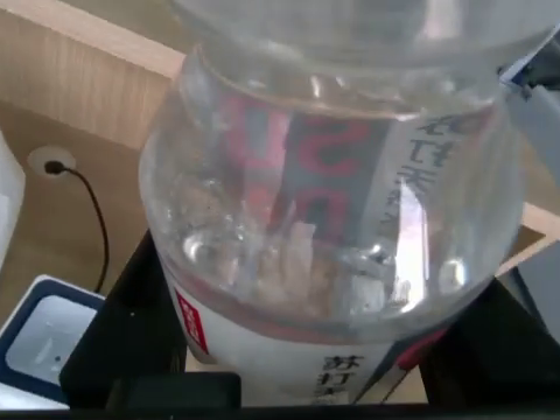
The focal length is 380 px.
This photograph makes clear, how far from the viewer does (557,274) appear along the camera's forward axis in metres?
2.02

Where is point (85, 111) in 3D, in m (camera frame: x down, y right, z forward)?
(-0.139, -0.273, 0.522)

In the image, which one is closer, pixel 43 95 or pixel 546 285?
pixel 43 95

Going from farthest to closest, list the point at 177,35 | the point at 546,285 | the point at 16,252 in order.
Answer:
the point at 546,285 > the point at 16,252 > the point at 177,35

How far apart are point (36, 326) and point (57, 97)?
33.4 centimetres

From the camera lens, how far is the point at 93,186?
49.0 cm

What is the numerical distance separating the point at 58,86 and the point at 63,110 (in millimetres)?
37

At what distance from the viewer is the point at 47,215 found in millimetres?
438

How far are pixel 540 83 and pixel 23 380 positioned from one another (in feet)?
10.81

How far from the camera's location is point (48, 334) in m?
0.32

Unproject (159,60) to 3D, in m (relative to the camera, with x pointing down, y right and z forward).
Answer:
(-0.111, -0.090, 0.279)

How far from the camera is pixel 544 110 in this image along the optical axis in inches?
96.02

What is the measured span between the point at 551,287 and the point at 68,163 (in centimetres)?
229.6

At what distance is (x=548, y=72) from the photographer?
107.08 inches

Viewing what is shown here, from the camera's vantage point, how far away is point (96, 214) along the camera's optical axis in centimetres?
46.4

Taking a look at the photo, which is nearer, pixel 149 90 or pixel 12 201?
pixel 12 201

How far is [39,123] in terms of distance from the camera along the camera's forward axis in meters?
0.52

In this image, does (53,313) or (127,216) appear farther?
(127,216)

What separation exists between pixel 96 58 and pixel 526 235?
55.1cm

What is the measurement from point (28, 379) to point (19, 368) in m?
0.01

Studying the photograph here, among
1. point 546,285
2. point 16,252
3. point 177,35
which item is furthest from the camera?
point 546,285

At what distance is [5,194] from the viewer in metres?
0.34

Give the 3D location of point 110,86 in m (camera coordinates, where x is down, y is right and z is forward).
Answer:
(-0.162, -0.223, 0.490)
